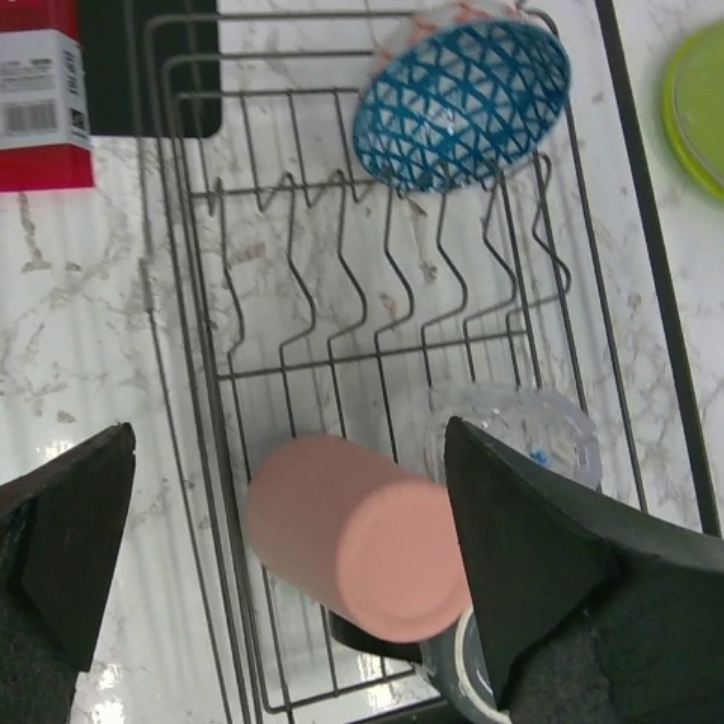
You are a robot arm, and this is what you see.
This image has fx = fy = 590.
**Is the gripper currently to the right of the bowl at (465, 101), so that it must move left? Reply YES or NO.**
NO.

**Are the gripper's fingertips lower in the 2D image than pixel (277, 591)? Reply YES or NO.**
NO.

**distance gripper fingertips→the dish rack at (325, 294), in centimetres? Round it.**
24 centimetres.

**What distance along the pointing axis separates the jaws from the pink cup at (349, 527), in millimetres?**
11 millimetres.

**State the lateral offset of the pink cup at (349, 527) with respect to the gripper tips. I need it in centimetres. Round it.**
2 centimetres right.

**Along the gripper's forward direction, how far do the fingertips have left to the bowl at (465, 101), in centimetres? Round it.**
24 centimetres.

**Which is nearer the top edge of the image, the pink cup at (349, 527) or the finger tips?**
The finger tips.

